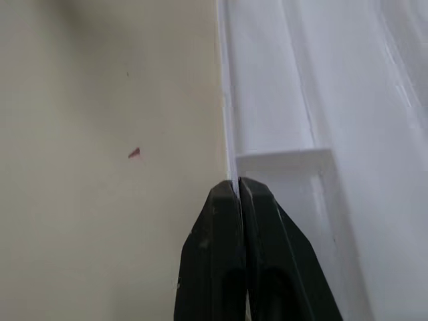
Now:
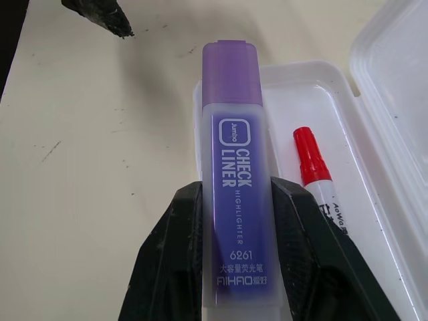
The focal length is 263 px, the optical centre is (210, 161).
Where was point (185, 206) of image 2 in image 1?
on the gripper
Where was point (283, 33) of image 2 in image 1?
out of view
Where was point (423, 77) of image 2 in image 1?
out of view
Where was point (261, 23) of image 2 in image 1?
out of view
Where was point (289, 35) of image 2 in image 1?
out of view
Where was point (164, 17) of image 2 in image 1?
out of view
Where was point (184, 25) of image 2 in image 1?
out of view
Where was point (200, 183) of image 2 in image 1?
on the gripper
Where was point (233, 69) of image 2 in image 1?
out of view
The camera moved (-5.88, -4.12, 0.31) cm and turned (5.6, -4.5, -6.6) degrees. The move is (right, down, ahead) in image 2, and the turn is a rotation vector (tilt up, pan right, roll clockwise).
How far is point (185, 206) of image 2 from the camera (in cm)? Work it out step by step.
Match in image 1: it moves with the camera, so can't triangulate
Depth ≈ 7.7 cm
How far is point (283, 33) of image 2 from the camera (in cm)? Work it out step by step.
Match in image 1: out of view, so can't triangulate
Depth ≈ 20.5 cm
